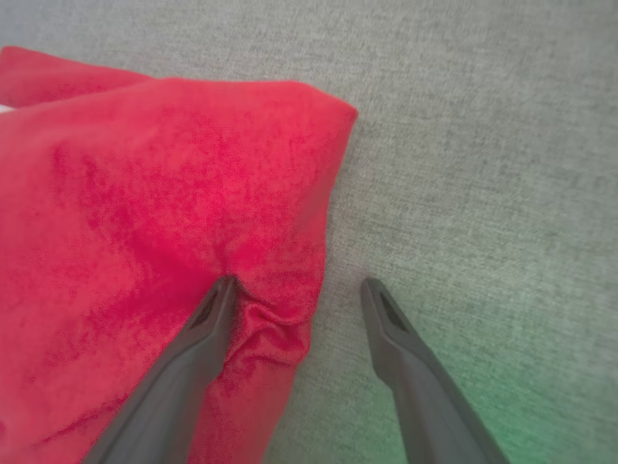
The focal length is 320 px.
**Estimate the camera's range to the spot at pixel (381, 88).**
0.115 meters.

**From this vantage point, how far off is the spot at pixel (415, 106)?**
0.110 meters.

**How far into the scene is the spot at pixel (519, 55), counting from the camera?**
0.107 meters.

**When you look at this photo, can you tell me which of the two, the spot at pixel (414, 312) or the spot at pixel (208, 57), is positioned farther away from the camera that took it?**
The spot at pixel (208, 57).

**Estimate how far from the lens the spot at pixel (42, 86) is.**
0.130 meters.

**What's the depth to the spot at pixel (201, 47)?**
0.140 meters.

